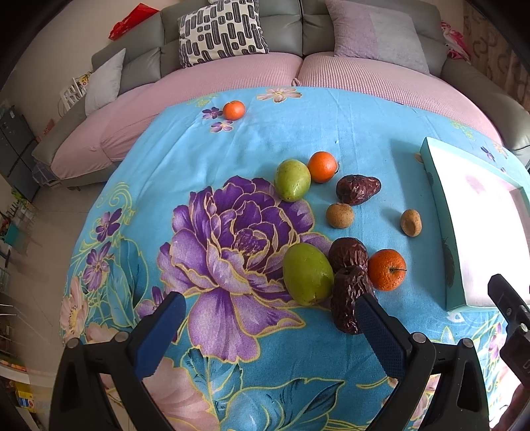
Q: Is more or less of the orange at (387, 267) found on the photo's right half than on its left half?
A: more
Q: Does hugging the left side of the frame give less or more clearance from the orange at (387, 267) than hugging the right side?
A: more
